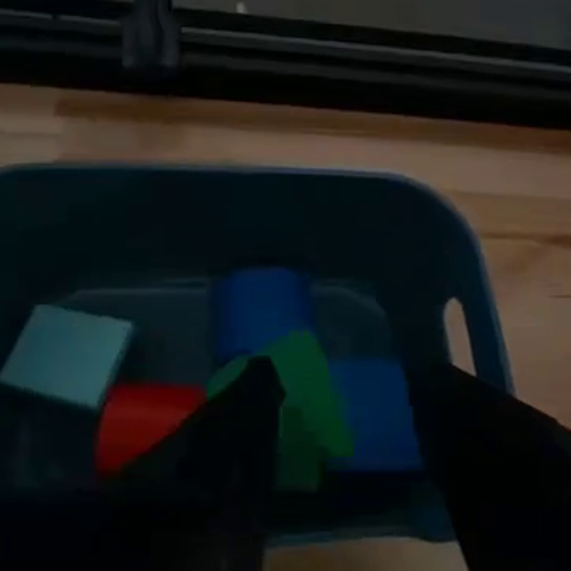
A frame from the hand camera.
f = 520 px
Query: Would the teal bin at (192, 181) mostly fit inside a crop of the image's left half?
Result: yes
Query: Dragging the light blue cube at (67, 357) to the left in the image: toward the centre or away from the centre?
Result: away from the centre
Query: If an object at the centre and the light blue cube at (67, 357) were listed from left to right, would the light blue cube at (67, 357) be listed after or before the centre object?
Result: before
Query: If the photo were rotated 180 degrees, which side would the teal bin at (192, 181) end up on, right or left?
Result: right
